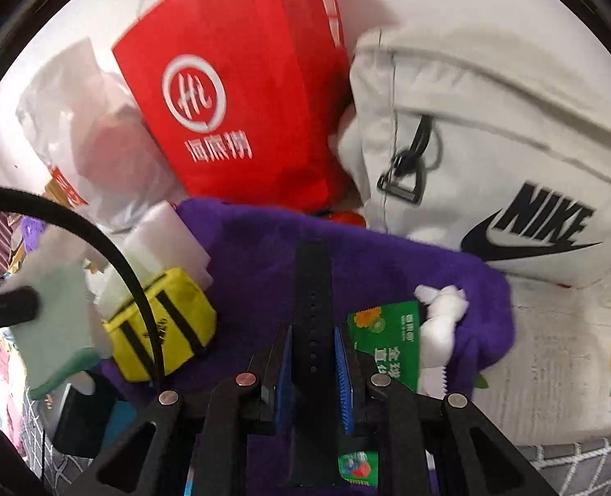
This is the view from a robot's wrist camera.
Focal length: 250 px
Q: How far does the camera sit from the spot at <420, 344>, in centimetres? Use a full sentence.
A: From the viewpoint of this photo, the spot at <420, 344> is 13.9 centimetres away.
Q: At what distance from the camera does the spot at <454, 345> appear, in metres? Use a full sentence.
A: From the lens, the spot at <454, 345> is about 0.129 metres away.
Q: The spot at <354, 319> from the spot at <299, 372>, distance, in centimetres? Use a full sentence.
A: The actual distance between the spot at <354, 319> and the spot at <299, 372> is close to 8.3 centimetres.
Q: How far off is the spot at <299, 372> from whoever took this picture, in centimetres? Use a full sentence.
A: The spot at <299, 372> appears at a camera distance of 10.6 centimetres.
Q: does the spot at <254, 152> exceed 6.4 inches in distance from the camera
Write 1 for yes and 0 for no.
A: 1
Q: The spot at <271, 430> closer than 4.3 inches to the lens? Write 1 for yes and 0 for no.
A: 1
